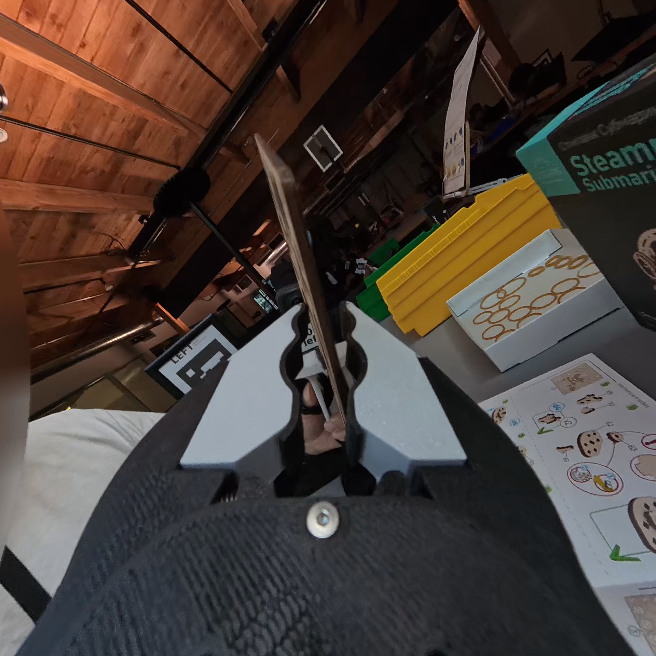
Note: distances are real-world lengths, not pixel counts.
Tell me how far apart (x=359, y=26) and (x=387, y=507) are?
587.5cm

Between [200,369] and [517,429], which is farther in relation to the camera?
[200,369]

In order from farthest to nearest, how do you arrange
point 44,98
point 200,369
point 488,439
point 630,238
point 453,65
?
point 453,65 > point 44,98 > point 200,369 > point 630,238 > point 488,439

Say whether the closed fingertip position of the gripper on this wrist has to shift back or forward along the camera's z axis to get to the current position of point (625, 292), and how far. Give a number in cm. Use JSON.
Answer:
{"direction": "forward", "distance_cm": 5.0}

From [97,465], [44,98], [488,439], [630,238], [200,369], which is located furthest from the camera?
[44,98]

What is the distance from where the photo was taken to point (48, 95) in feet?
7.378

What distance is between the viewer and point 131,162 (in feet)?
11.214

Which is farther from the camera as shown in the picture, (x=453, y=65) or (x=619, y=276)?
(x=453, y=65)

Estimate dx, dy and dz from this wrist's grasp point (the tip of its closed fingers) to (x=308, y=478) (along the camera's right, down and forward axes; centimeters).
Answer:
(-2.4, 21.3, 21.3)

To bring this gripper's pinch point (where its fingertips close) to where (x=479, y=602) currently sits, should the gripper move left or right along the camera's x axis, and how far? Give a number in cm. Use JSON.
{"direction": "right", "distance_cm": 2.4}

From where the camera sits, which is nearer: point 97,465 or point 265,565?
point 265,565

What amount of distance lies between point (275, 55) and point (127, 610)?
14.721ft

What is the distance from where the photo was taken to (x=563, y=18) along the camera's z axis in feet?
11.675

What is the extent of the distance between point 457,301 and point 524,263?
0.340ft

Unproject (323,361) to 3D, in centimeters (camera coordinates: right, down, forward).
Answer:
(-0.3, 2.3, 18.3)

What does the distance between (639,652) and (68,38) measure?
3.673m

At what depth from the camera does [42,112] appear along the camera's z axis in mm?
2324

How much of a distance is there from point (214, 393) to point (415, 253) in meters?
0.627

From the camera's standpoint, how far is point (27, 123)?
226.0cm

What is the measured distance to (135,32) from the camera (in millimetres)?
2342

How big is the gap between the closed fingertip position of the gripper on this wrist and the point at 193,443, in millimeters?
100

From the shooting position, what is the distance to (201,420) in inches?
2.89

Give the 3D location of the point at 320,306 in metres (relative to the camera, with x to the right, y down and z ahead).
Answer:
(-0.003, -0.009, 0.117)

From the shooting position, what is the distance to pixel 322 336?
129 mm

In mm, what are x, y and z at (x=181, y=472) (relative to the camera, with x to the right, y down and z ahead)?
(-33, 32, 62)

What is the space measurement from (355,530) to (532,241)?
482mm

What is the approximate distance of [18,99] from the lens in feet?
7.017
